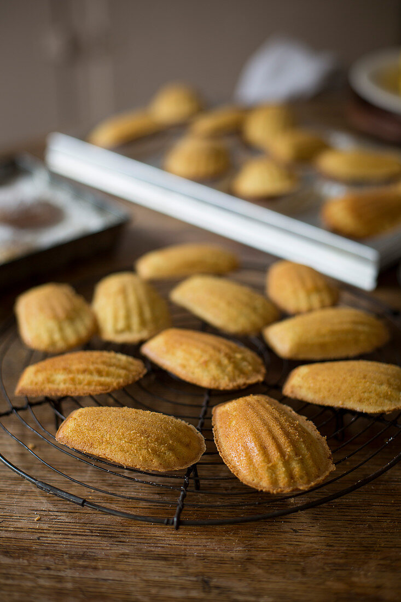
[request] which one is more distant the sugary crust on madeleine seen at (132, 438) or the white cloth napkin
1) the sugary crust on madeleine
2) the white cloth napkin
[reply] 2
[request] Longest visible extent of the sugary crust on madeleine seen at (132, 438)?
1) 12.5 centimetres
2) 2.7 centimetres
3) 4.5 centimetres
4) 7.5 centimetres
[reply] 4
